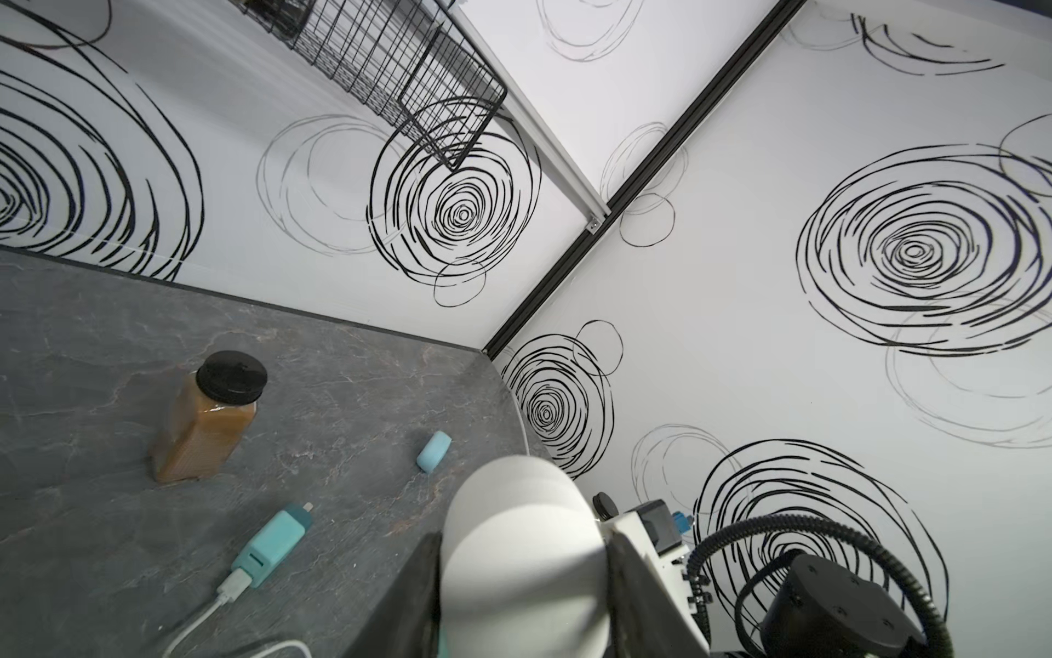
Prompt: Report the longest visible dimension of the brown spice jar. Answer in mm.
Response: approximately 112 mm

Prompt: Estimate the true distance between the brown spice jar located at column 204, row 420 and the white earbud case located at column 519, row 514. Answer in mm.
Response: approximately 304 mm

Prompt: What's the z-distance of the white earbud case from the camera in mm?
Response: approximately 81 mm

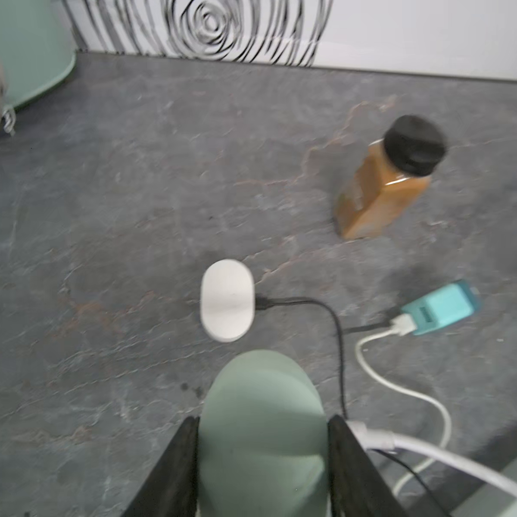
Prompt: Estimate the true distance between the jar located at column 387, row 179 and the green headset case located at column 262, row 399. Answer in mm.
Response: approximately 186 mm

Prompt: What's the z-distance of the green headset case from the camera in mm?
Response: approximately 83 mm

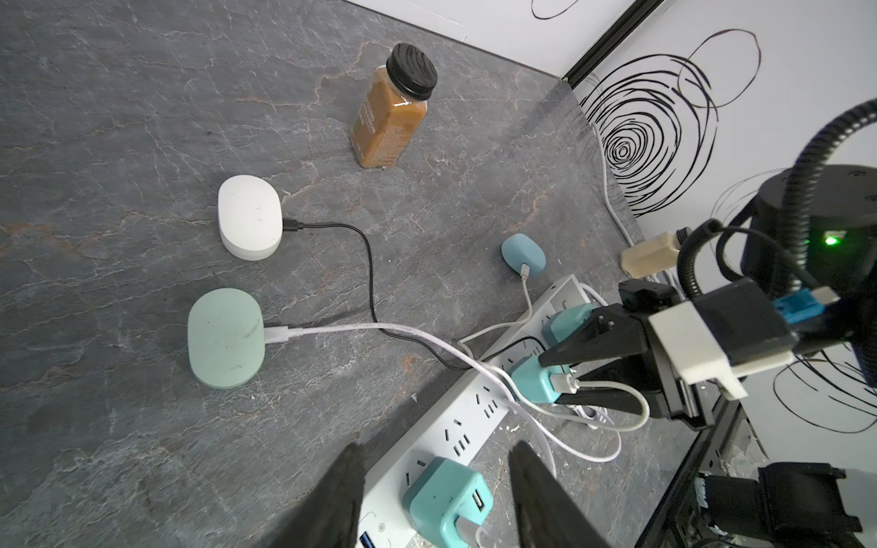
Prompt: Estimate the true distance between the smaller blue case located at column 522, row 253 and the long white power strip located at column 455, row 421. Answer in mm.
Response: approximately 215 mm

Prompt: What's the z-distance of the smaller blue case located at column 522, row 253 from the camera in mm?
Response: approximately 387 mm

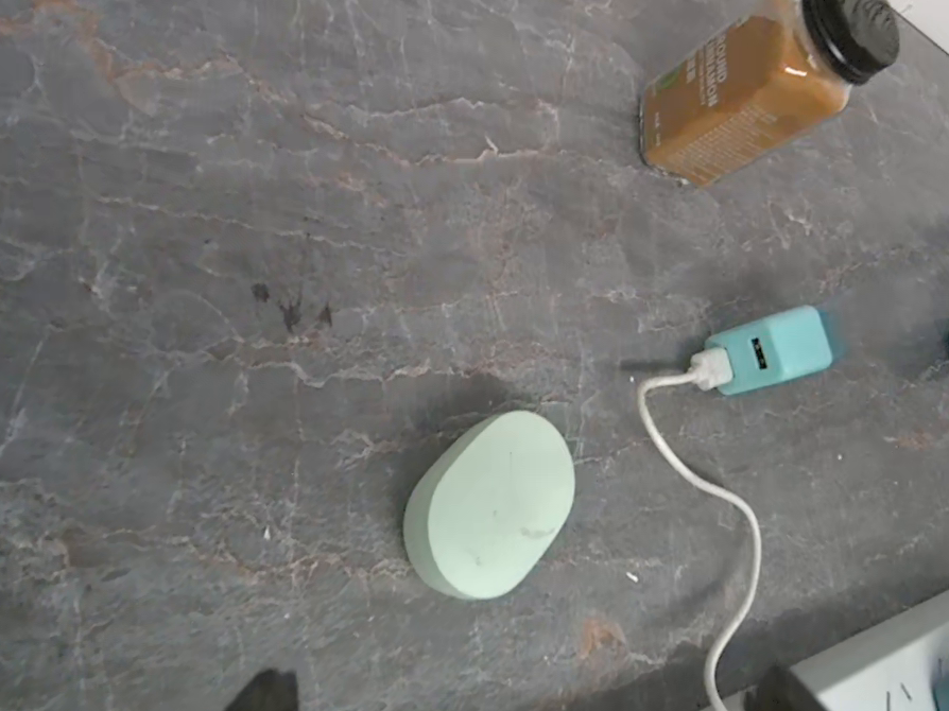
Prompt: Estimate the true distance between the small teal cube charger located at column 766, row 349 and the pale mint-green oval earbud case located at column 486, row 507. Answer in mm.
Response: approximately 144 mm

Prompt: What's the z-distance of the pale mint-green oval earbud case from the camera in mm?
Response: approximately 213 mm

